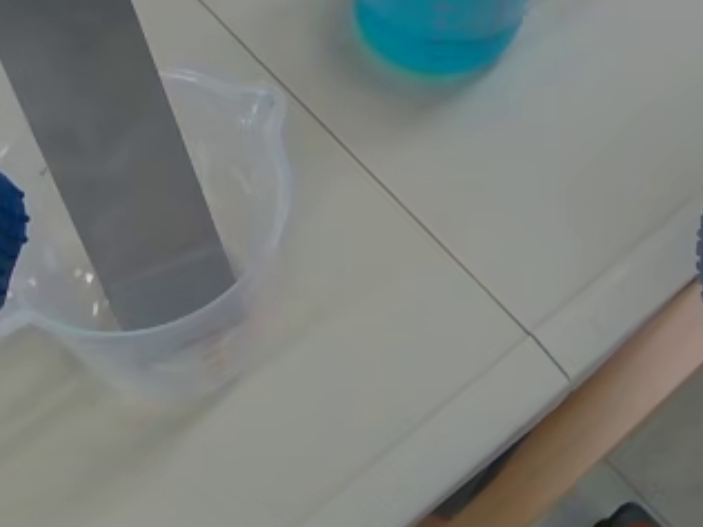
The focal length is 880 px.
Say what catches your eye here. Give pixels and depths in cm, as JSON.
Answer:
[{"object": "plate", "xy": [96, 125], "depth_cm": 27.0}]

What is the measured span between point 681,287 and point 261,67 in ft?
0.637

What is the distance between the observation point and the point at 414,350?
32.6 centimetres

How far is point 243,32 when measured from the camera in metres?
0.389

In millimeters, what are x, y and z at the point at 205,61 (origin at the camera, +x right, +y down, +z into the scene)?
(-65, -90, 381)

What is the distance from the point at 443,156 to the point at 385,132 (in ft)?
0.087

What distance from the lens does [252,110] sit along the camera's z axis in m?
0.270

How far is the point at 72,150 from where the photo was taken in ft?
0.885

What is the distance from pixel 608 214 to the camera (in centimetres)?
35.6

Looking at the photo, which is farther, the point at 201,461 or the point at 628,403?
the point at 628,403

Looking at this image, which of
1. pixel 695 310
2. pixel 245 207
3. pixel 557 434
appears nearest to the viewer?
pixel 245 207

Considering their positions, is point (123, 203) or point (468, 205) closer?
point (123, 203)

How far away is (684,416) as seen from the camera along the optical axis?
1121 millimetres

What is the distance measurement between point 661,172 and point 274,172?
0.602 feet

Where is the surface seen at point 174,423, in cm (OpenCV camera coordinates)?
(-6.2, 5.5, 30.8)

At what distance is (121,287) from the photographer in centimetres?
30.1

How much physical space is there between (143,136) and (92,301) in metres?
0.072

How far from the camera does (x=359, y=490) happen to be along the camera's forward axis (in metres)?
0.302
